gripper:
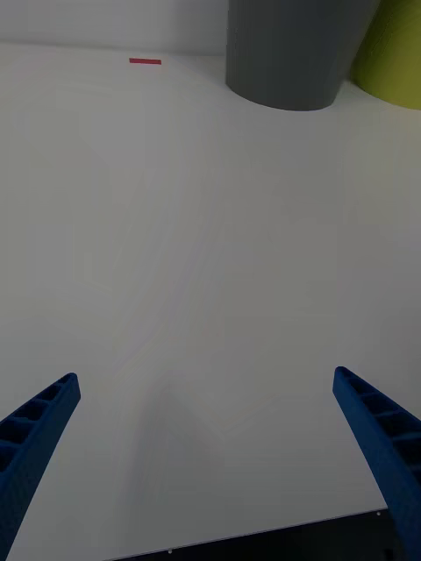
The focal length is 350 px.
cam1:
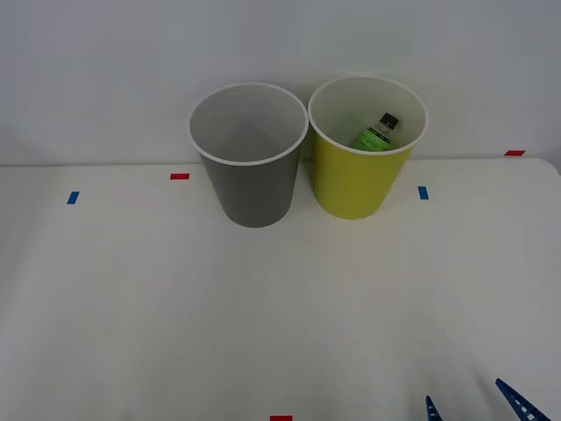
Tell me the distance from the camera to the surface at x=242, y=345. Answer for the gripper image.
Close to 0.214 meters.

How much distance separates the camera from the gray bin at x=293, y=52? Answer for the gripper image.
The camera is 0.386 meters from the gray bin at x=293, y=52.

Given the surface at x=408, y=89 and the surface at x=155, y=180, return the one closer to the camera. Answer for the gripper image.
The surface at x=155, y=180 is nearer.

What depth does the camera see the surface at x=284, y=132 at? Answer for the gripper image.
I'd say 0.397 meters.

